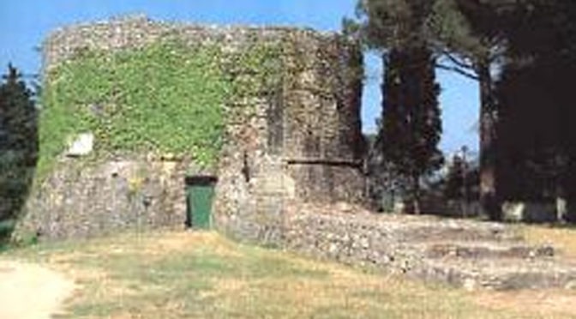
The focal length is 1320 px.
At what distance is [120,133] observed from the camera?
111 feet

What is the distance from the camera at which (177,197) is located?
3356cm

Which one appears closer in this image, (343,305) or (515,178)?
(343,305)

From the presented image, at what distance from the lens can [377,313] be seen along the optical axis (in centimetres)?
1655

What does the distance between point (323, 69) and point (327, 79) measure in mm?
271

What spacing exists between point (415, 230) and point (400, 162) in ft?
55.7

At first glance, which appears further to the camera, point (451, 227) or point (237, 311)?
point (451, 227)

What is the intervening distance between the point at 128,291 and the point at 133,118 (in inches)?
564

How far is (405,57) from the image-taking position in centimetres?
3778

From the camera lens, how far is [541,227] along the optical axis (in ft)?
104

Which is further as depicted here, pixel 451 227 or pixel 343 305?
pixel 451 227

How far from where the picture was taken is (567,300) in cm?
1823

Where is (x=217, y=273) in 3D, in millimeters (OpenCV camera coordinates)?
(-1215, 1951, 22625)

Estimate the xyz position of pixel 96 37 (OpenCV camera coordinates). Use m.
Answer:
(-4.96, -3.16, 34.09)

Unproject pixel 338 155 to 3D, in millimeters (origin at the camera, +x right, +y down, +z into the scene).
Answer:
(1320, -102, 34656)

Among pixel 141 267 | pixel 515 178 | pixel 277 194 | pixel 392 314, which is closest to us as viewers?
pixel 392 314

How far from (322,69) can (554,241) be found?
8646 mm

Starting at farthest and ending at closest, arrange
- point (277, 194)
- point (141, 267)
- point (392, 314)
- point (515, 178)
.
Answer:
point (515, 178)
point (277, 194)
point (141, 267)
point (392, 314)

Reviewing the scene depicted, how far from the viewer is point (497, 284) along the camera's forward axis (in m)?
19.6

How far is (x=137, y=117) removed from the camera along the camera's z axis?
33.6m

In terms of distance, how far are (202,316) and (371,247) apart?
798 cm

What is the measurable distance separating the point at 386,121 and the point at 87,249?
14.0m

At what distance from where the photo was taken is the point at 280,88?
33.2 metres
